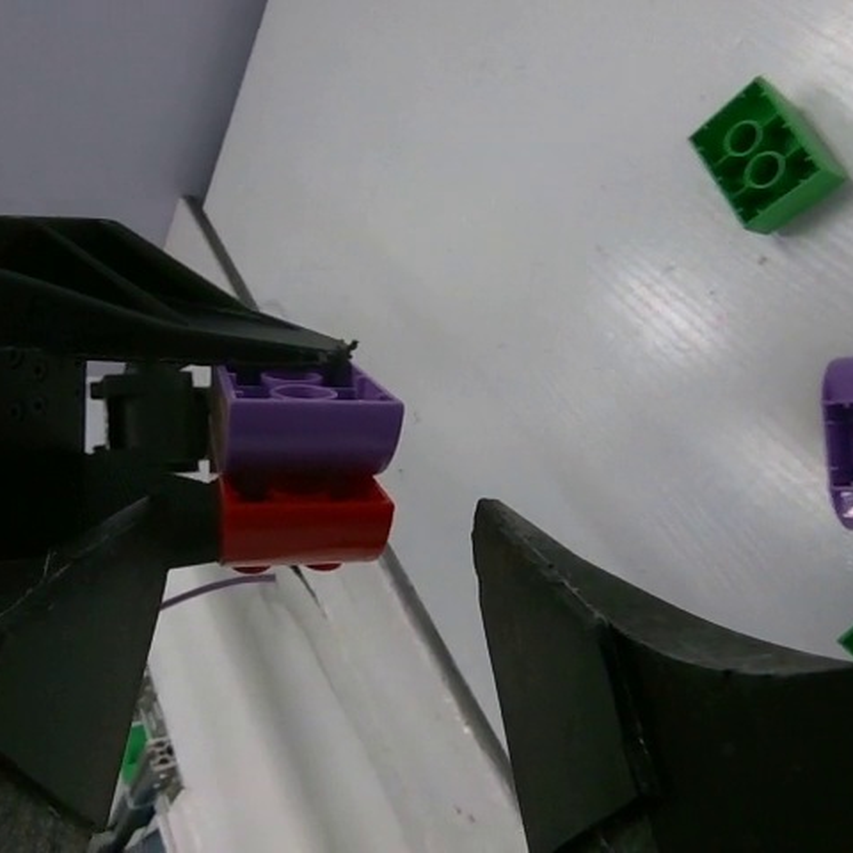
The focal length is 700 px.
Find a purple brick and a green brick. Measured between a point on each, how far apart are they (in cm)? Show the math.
Purple brick: pixel (281, 422), depth ≈ 12.6 cm
Green brick: pixel (770, 164), depth ≈ 26.0 cm
Difference across the image ≈ 19.7 cm
Depth difference = 26.0 - 12.6 = 13.4 cm
Total distance = √(difference across the image² + depth difference²) = √(19.7² + 13.4²) = 23.8 cm
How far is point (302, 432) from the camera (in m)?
0.127
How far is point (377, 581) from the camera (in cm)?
48.7
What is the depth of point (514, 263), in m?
0.384
